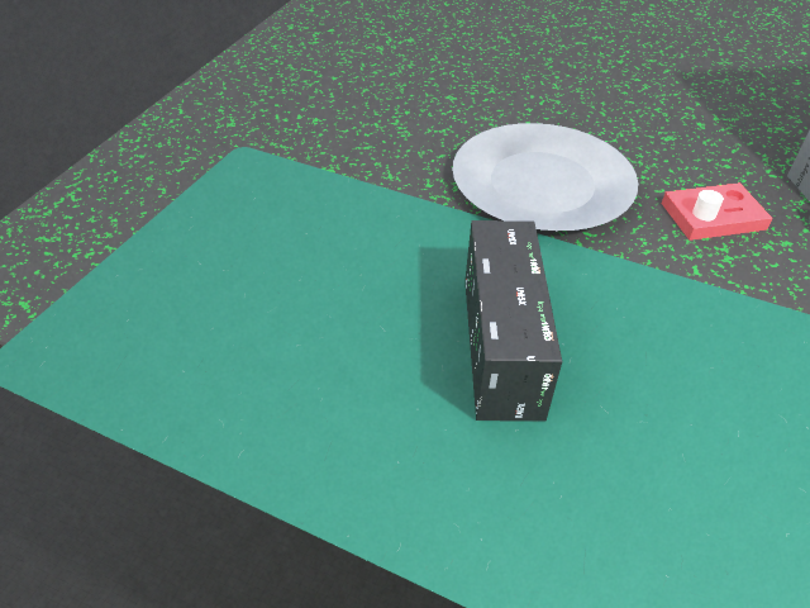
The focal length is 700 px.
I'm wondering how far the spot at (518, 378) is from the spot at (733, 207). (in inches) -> 13.1
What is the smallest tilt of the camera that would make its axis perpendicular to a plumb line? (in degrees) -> 45
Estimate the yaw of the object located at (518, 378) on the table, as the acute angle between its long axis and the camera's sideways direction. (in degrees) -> 90
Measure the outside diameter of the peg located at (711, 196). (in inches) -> 0.8
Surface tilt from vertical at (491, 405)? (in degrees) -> 0
